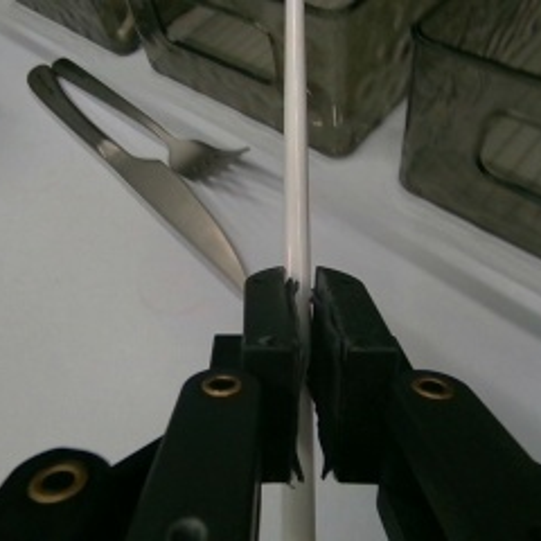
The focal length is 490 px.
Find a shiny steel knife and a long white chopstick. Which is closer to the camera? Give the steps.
Shiny steel knife: pixel (149, 174), depth ~ 25.3 cm
Long white chopstick: pixel (294, 510), depth ~ 8.7 cm
Comparison: 8.7 < 25.3
Closer: long white chopstick
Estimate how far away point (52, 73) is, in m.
0.32
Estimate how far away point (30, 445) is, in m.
0.19
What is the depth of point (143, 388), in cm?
19.4
